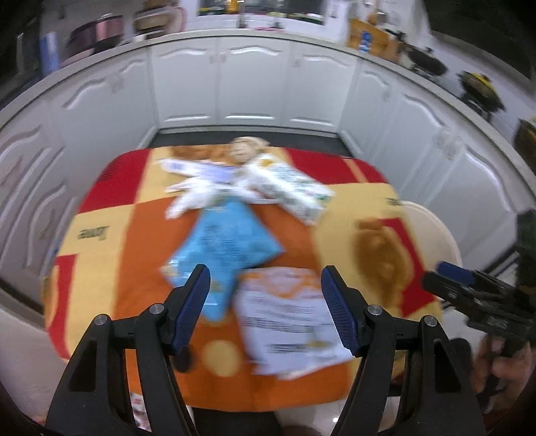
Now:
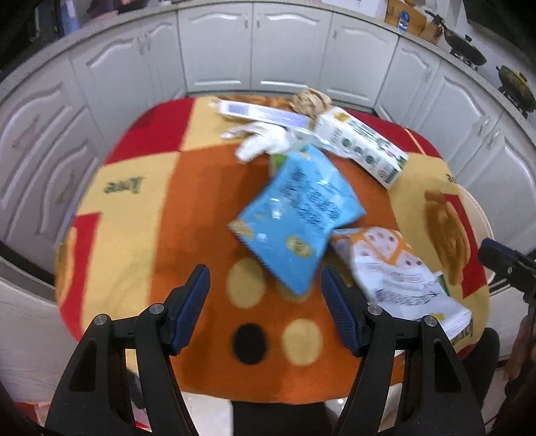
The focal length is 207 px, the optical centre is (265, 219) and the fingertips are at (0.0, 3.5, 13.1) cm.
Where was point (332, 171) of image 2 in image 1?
[246, 220]
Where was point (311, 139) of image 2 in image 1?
[230, 192]
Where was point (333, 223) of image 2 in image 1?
[242, 264]
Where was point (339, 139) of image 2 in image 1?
[261, 186]
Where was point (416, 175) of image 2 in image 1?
[349, 206]
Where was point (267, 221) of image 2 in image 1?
[188, 265]
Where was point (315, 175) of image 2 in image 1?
[228, 225]
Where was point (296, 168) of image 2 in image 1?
[212, 221]
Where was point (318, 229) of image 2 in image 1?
[228, 270]
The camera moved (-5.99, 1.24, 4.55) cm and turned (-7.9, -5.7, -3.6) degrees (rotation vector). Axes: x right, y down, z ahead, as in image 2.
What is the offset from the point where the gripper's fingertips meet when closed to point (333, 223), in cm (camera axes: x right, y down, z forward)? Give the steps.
Same point in image 1: (242, 264)
Lens distortion: small
Corrected for the turn = (242, 264) rotated by (7.9, 5.7, 3.6) degrees = (261, 234)
Disparity in x = 261 − 333 = -72 px
Pixels from centre = 261 − 265 = -4 px
Depth = (focal length × move right − pixels from centre × move ahead) / disparity = (207 × (-5.99) − (-4) × 4.55) / (-72) = (-1239.93 − (-18.2)) / (-72) = -1221.73 / (-72) = 17.0 cm
Right of the camera ≈ 5.8 cm
Down from the camera ≈ 0.3 cm
From the fingertips = (right, down, depth) − fingertips = (5.8, 0.3, 17.0) − (0.0, 3.5, 13.1) = (5.8, -3.2, 3.9) cm
Is that point where the fingertips would close? no
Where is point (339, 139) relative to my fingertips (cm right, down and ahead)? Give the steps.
Same point in image 1: (261, 186)
Lens distortion: too large to triangulate
Depth by eye ≈ 22.4 cm
Right of the camera ≈ 8.9 cm
Down from the camera ≈ -9.6 cm
From the fingertips = (right, down, depth) − fingertips = (8.9, -9.6, 22.4) − (0.0, 3.5, 13.1) = (8.9, -13.1, 9.3) cm
Is that point where the fingertips would close? no
